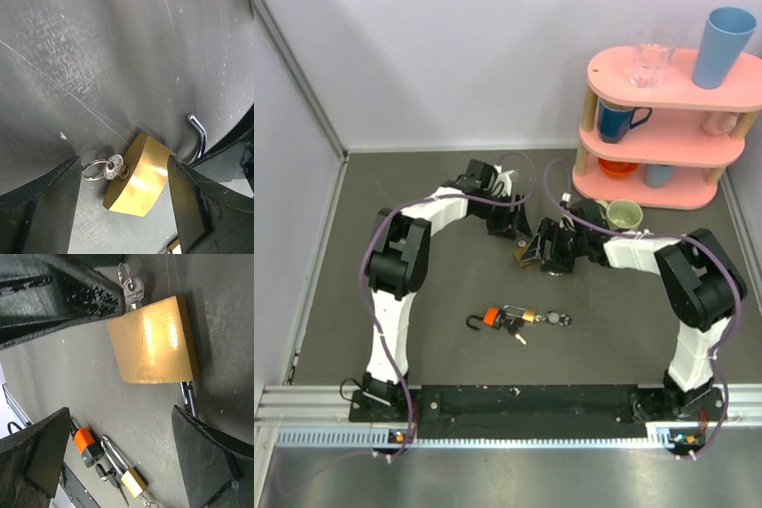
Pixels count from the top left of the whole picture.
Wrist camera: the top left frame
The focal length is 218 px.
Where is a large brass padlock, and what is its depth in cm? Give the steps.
Position in the image: (138, 180)
Edge pixels: (123, 212), (159, 142)
Span in the image = √((159 - 123)² + (212 - 142)²) = 79 px
Real span ≈ 6.5 cm
Depth = focal length · real span / span in the image = 218 · 6.5 / 79 = 17.9 cm
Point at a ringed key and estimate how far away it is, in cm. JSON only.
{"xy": [115, 167], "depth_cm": 16.7}
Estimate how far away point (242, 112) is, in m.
0.30
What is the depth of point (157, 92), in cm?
18.3
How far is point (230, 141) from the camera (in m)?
0.19
